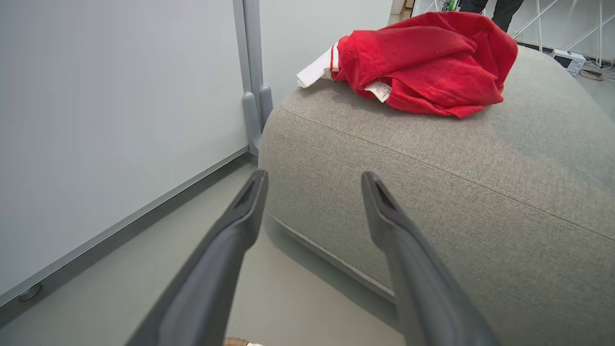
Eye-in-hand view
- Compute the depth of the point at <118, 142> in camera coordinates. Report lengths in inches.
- Roughly 16 in.
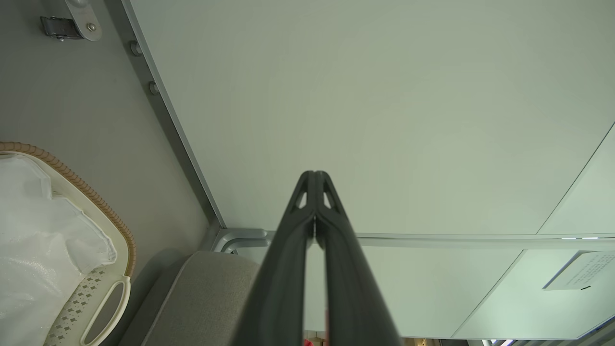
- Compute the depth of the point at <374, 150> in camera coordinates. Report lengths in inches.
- Roughly 25 in.
